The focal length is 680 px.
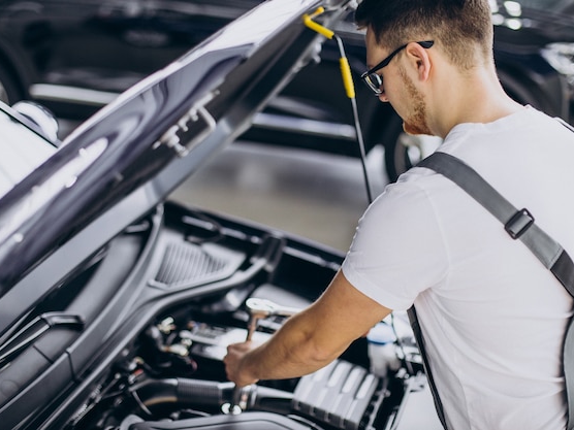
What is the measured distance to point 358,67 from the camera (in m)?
3.45

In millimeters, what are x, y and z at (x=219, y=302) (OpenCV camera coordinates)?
(-164, 212, 1647)

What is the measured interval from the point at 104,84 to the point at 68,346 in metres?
3.04

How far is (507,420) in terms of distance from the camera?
1.08 m

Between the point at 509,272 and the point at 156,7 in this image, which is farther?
the point at 156,7

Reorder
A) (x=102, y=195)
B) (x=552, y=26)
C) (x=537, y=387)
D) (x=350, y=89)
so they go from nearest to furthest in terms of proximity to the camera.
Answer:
(x=102, y=195)
(x=537, y=387)
(x=350, y=89)
(x=552, y=26)

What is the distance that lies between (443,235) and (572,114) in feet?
8.85

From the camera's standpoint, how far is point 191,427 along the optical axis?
1.21 metres

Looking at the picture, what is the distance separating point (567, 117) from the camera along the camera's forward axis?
3.36 meters

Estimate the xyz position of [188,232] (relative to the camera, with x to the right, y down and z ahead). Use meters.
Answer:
(-0.28, 0.05, 1.97)

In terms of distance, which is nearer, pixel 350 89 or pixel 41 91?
pixel 350 89

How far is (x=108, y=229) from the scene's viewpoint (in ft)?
4.04

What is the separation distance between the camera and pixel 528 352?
1063mm

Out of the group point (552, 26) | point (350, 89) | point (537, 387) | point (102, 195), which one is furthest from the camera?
point (552, 26)

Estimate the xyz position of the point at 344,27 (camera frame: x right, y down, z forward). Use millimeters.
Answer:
(296, -971, 3528)

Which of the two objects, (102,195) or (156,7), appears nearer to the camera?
(102,195)

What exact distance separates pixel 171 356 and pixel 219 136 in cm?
53

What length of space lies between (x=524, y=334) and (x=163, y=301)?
0.79 meters

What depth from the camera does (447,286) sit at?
3.41ft

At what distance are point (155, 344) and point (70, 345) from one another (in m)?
0.22

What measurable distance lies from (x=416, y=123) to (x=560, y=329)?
41 centimetres

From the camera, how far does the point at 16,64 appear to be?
4073 mm

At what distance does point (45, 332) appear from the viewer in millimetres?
1266
